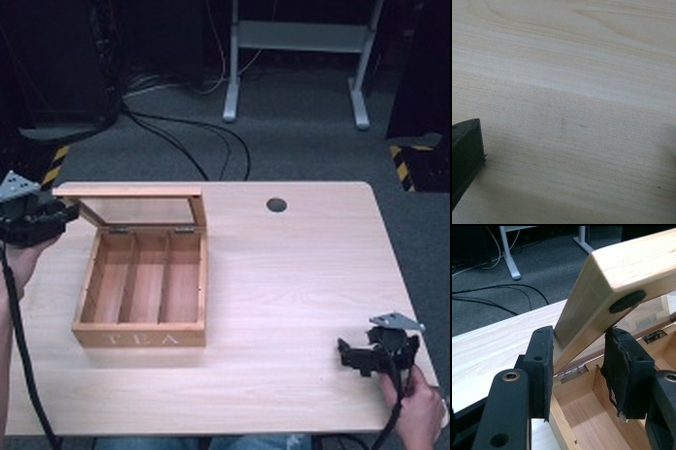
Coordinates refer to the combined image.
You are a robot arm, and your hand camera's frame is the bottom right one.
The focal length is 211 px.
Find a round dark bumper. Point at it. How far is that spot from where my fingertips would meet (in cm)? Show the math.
Where the fingertips would meet: at (579, 347), depth ~ 11.4 cm
Round dark bumper: at (627, 301), depth ~ 6.5 cm
Ahead = object depth - fingertip depth = 6.5 - 11.4 = -4.9 cm
Right of the fingertips ~ 1.1 cm
Down from the fingertips ~ -1.8 cm
Straight-line distance = sqrt(ahead**2 + right**2 + down**2) = sqrt((-4.9)**2 + 1.1**2 + (-1.8)**2) = 5.3 cm
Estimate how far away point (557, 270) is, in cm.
182.7
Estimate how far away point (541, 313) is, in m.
0.468
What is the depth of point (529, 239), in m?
2.258
